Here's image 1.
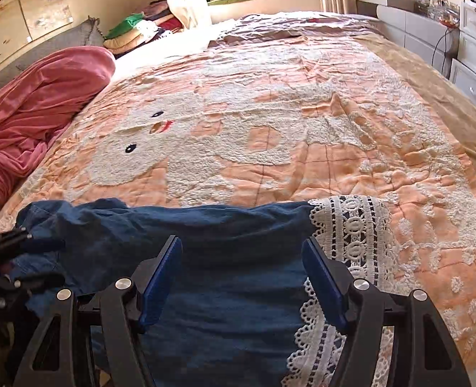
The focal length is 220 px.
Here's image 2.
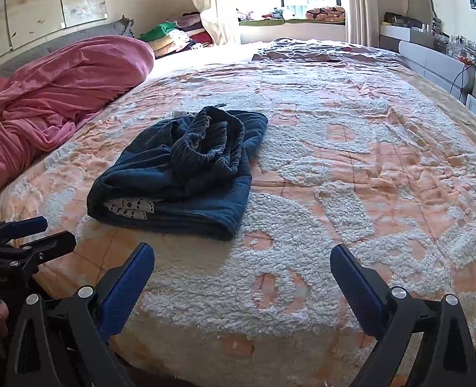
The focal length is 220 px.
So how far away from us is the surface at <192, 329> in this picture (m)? 0.137 m
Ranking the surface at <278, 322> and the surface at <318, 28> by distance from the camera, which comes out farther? the surface at <318, 28>
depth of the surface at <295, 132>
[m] 0.318 m
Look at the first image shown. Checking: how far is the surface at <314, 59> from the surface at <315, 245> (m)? 0.518 m
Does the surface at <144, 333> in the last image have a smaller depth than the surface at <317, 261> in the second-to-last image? no
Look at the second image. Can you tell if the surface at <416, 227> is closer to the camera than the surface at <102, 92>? yes
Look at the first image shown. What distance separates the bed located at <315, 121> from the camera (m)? 0.288 m
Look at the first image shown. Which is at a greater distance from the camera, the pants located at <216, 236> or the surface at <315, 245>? the pants located at <216, 236>
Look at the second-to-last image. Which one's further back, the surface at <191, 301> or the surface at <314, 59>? the surface at <314, 59>
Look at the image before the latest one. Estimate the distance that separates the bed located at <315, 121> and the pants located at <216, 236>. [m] 0.222 m
